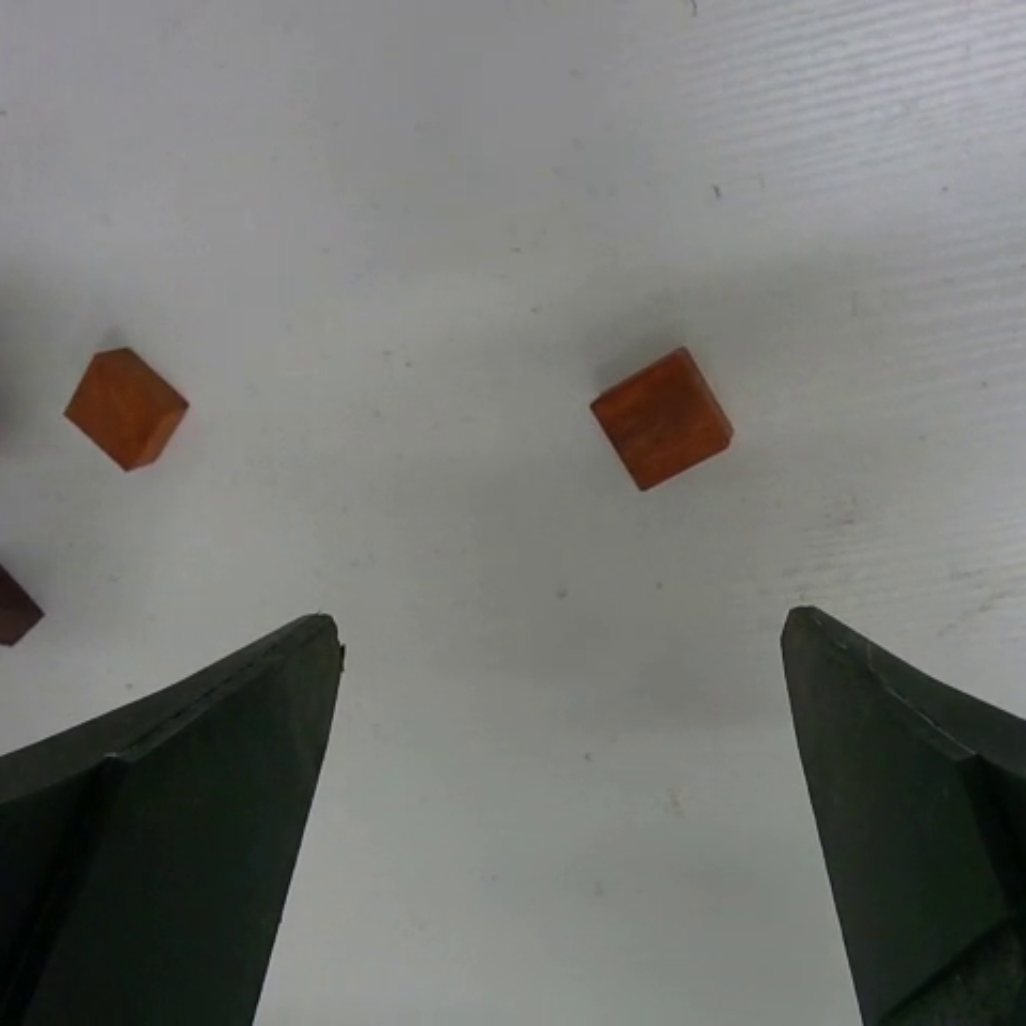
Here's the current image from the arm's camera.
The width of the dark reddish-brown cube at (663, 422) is 3.0 centimetres.
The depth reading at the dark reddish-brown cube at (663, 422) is 23.3 centimetres.
